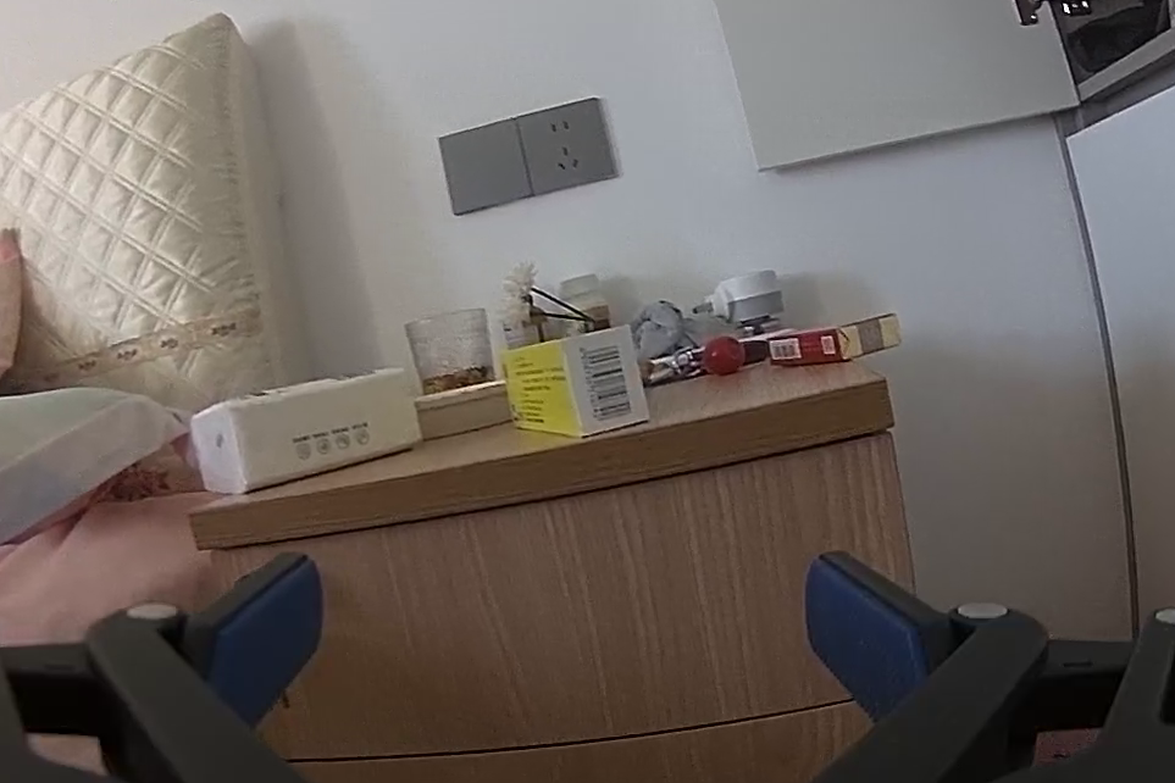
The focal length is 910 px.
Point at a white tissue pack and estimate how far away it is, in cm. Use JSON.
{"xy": [301, 428], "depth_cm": 57.5}
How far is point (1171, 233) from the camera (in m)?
0.643
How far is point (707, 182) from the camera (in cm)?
90.6
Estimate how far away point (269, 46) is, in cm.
97.4
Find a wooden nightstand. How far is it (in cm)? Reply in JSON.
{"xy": [581, 593], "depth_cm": 47.6}
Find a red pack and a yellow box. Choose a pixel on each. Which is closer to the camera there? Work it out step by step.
Red pack: pixel (826, 339), depth ≈ 57.4 cm
Yellow box: pixel (571, 383), depth ≈ 47.6 cm
Comparison: 47.6 < 57.4
Answer: yellow box
